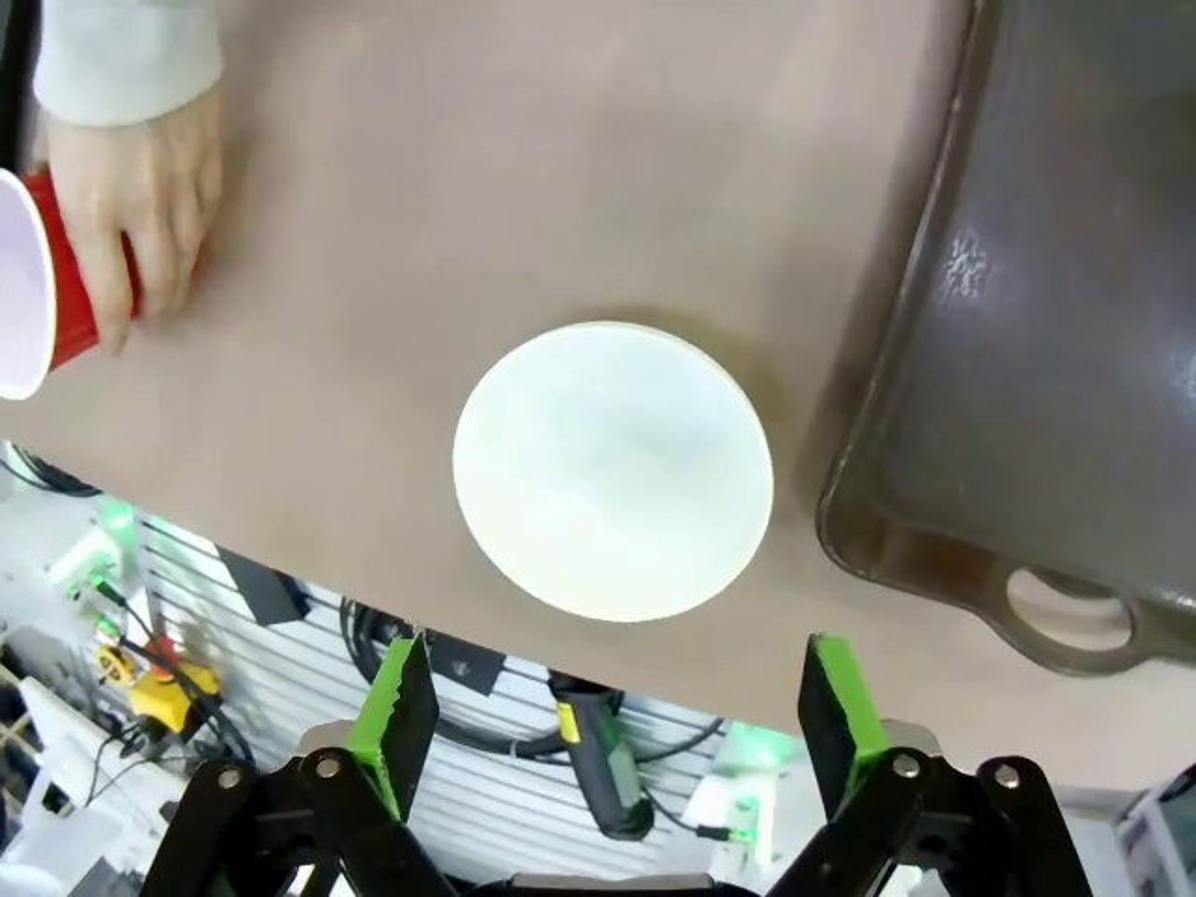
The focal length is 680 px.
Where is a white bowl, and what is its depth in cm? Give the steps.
Pixel: (615, 469)
Edge pixels: (453, 471), (772, 471)
Size in pixels = 772 − 453 = 319 px
Real size ≈ 11.2 cm
Distance from the camera = focal length × real size / size in pixels = 680 × 11.2 / 319 = 23.9 cm
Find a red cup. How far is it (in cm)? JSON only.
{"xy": [71, 281], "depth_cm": 19.5}
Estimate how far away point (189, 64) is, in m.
0.178
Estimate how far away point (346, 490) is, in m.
0.317
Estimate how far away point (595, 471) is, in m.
0.240
